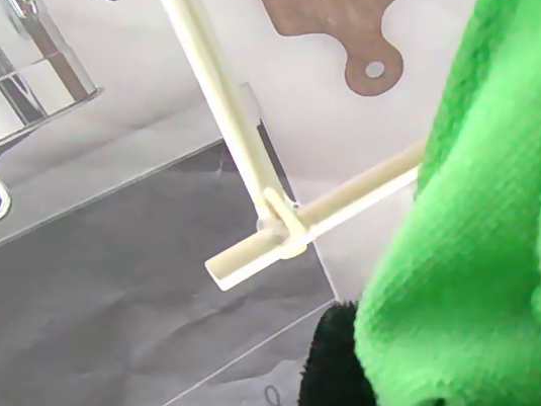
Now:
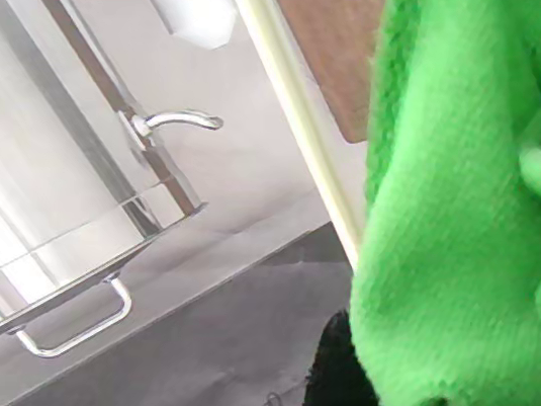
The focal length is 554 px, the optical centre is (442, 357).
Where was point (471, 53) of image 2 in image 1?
moved
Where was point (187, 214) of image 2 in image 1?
[78, 100]
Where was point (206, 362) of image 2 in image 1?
[104, 279]
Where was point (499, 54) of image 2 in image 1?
moved
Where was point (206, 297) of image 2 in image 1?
[103, 202]
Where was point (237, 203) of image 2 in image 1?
[141, 93]
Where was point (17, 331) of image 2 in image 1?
out of view
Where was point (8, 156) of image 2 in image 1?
out of view
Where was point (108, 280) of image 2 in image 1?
out of view
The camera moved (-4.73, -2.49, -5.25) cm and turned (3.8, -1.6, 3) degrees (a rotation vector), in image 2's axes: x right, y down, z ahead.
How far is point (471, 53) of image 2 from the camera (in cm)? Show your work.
Same point in image 1: it moved, so can't triangulate
Depth by eye ≈ 7.4 cm
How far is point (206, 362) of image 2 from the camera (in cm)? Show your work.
Same point in image 1: (104, 279)
Lens distortion: small
Without the rotation = (104, 279) rotated by (-3.8, 1.6, -3) degrees = (124, 334)
Disparity in x = 124 − 206 = -82 px
Pixels from centre = 124 − 442 = -318 px
Depth = (focal length × move right − pixels from centre × move ahead) ÷ disparity = (554 × (-4.73) − (-318) × (-5.25)) ÷ (-82) = (-2620.42 − 1669.5) ÷ (-82) = -4289.92 ÷ (-82) = 52.3 cm
